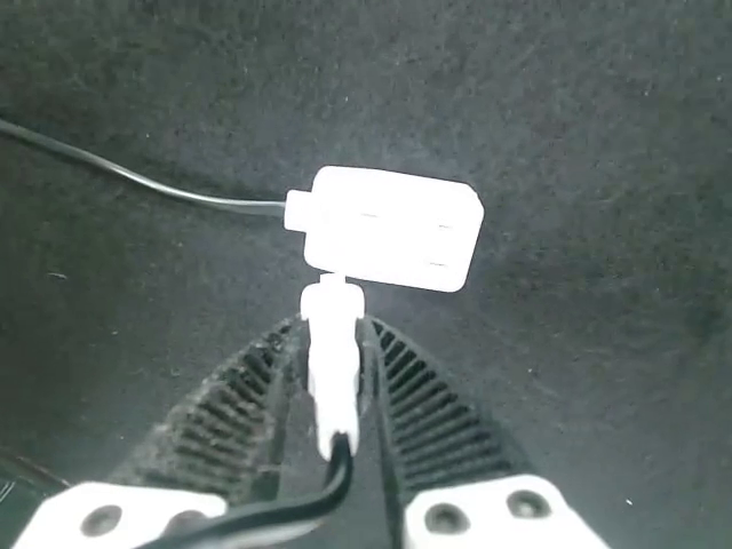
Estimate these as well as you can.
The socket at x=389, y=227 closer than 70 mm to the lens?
no
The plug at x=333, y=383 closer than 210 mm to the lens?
yes
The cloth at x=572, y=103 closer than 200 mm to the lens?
yes
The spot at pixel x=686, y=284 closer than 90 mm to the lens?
no
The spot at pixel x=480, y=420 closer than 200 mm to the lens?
yes
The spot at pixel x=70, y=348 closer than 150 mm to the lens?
no
